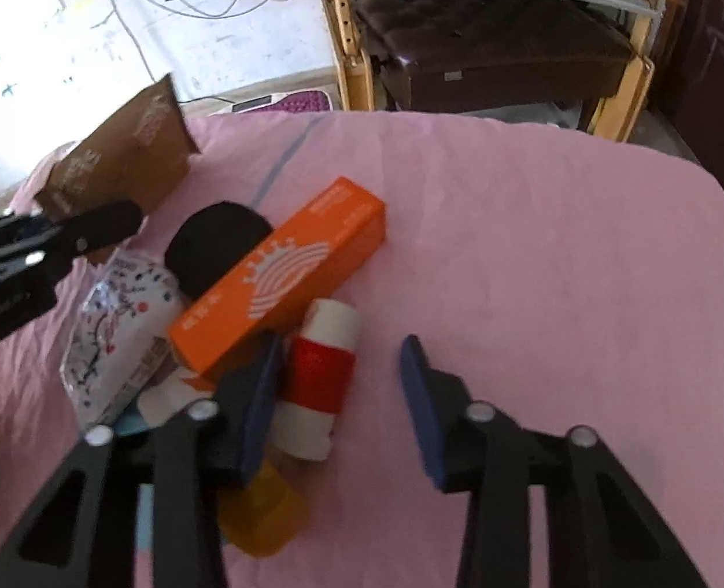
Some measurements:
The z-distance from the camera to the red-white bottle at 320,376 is eleven centimetres.
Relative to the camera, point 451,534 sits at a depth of ten centimetres.
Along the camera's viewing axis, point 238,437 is seven centimetres out.
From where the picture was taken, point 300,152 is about seventeen centimetres away.
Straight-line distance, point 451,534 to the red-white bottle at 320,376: seven centimetres.
